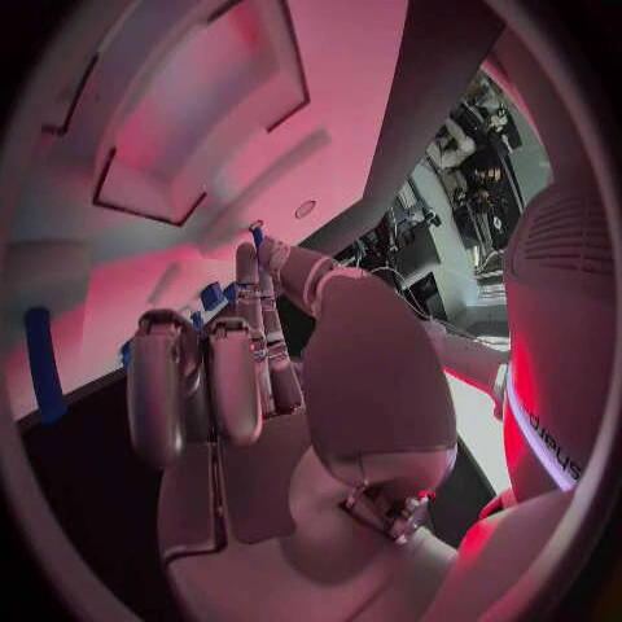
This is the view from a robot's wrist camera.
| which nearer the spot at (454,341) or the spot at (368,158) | The spot at (368,158) |
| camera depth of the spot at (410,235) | 128 cm |
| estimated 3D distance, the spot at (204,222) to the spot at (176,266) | 4 cm |
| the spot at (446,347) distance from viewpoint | 38 cm |
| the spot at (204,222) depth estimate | 9 cm |
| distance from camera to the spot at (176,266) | 11 cm |
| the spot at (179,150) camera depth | 4 cm |
